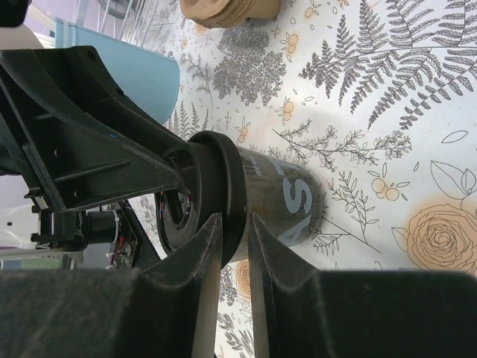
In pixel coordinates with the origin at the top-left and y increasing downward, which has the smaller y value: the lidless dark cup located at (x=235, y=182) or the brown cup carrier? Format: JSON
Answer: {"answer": "the brown cup carrier"}
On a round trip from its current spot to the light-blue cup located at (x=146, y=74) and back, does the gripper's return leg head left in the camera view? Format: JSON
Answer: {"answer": "no"}
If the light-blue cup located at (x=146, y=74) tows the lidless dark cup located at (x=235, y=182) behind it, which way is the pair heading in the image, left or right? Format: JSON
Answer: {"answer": "left"}
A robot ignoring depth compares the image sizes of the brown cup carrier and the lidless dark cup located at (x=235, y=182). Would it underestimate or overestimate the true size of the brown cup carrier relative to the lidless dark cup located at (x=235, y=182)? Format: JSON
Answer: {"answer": "underestimate"}
